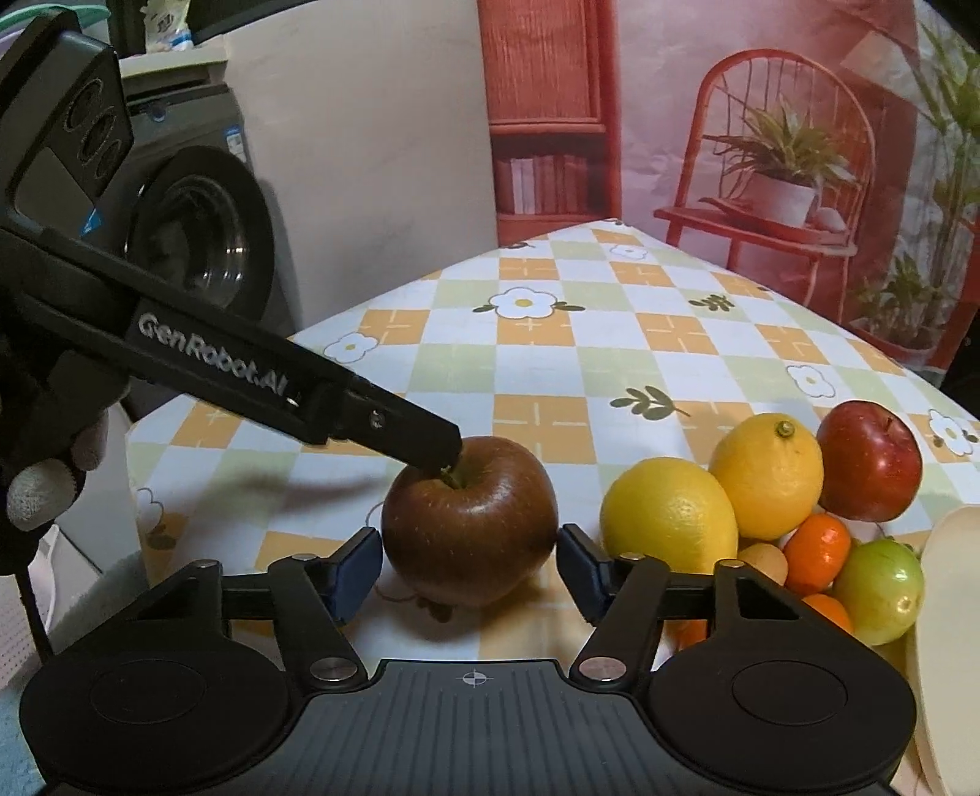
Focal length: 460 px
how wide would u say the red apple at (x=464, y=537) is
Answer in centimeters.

About 5.5 centimeters across.

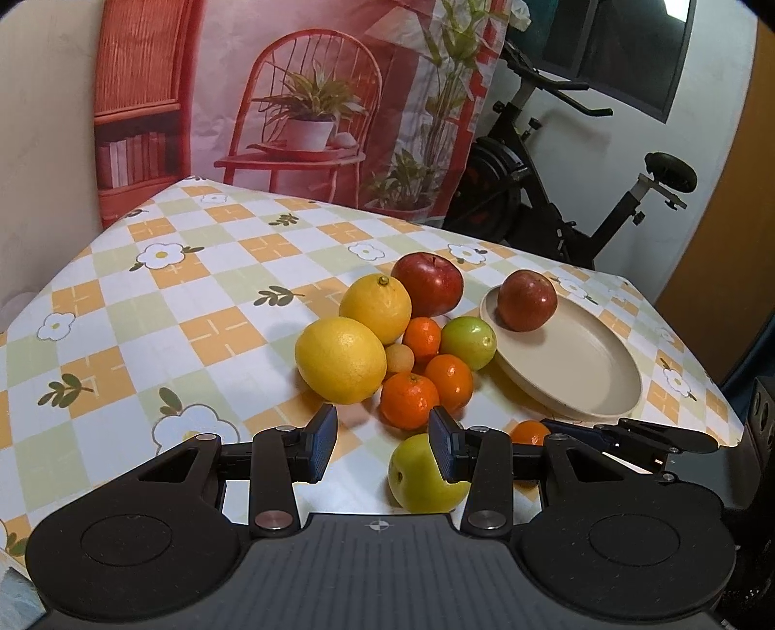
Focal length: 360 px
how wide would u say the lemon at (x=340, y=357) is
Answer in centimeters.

About 6.0 centimeters across.

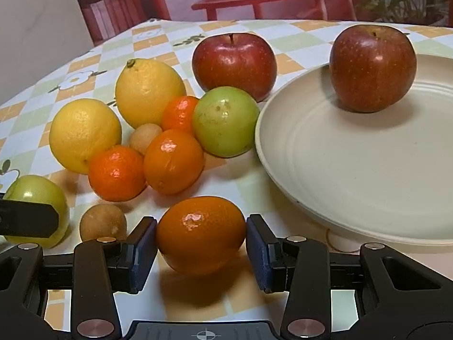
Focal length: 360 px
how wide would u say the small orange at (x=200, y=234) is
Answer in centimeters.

About 3.6 centimeters across.

